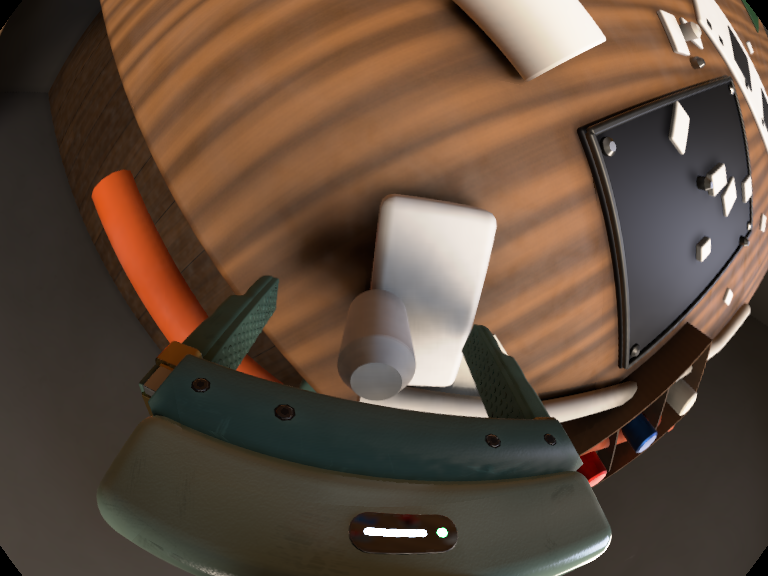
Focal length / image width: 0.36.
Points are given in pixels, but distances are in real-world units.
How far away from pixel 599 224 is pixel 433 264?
0.159 metres

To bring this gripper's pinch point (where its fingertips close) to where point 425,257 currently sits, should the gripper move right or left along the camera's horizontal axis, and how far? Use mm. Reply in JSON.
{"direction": "right", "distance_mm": 28}

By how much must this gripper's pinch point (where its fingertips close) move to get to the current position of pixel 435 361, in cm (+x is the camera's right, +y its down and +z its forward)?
(3.9, 3.4, 3.1)

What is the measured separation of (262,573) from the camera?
0.022m

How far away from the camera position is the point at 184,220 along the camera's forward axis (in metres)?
0.861

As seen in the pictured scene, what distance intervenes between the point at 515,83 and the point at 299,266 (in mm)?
205

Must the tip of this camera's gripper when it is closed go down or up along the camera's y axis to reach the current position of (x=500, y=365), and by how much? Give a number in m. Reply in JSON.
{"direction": "down", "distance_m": 0.020}

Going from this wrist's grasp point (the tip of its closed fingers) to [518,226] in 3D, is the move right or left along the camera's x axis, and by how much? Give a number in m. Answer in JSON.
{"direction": "right", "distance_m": 0.102}

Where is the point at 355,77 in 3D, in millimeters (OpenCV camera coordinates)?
(-18, -136, 144)

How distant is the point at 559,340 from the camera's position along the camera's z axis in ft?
0.728

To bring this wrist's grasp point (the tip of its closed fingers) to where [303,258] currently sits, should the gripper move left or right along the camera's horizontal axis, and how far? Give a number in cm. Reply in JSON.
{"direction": "left", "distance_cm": 5.2}

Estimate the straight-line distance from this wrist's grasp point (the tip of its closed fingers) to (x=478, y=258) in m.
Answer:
0.069

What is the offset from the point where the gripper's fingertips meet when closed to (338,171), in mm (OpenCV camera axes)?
(-25, -92, 17)

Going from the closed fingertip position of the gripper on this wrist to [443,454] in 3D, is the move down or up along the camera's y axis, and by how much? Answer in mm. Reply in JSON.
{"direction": "down", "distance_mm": 20}

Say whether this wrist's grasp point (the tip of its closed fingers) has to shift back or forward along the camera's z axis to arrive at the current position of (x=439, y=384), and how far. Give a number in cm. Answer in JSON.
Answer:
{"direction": "forward", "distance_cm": 4.0}

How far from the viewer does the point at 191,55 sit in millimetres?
124

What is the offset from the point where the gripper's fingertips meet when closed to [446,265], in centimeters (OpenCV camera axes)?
(4.0, -2.9, 0.5)

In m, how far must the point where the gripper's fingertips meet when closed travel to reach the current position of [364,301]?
0.011

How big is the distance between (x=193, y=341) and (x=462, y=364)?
0.666ft

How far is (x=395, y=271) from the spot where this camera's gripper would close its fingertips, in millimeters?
29
